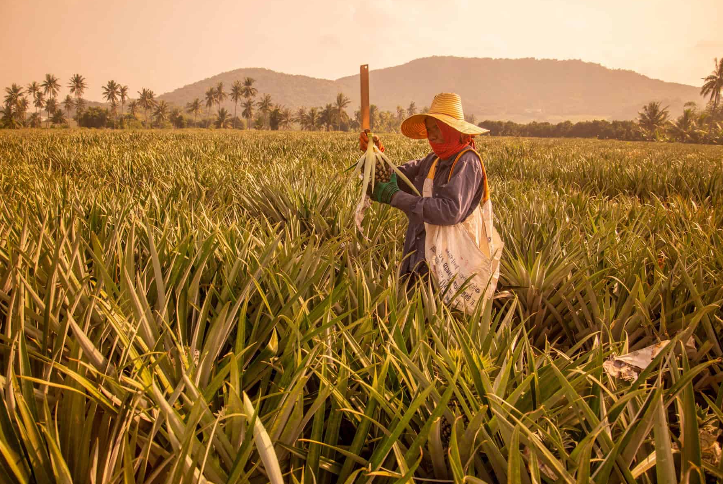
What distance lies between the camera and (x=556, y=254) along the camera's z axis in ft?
8.10

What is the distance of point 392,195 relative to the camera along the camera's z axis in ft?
7.62

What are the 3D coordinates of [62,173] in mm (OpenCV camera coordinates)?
(-4173, -956, 5632)

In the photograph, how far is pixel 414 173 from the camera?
2770mm

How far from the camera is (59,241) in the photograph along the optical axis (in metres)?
1.33

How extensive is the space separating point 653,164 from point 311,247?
8672 millimetres

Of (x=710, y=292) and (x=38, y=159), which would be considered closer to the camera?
(x=710, y=292)

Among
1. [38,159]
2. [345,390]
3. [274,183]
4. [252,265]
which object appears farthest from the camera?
[38,159]

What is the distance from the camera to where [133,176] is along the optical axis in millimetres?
4852

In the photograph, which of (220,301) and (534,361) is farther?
(220,301)

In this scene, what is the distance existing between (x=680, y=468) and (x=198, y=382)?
1.16 metres

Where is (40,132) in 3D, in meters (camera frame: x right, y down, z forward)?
(-16.17, -5.49, 20.33)

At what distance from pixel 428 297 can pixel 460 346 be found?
1.96 ft

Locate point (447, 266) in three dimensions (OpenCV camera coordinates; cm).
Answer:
(50, 14, 233)

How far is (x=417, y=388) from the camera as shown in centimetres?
96

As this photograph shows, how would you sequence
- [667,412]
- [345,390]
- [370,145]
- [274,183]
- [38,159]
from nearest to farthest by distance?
[345,390]
[667,412]
[370,145]
[274,183]
[38,159]

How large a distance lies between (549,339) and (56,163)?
288 inches

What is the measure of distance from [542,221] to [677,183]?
13.9 feet

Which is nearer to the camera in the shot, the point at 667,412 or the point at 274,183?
the point at 667,412

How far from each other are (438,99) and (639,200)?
475cm

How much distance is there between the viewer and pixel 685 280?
1.92 meters

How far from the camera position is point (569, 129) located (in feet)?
223

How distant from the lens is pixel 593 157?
29.7ft
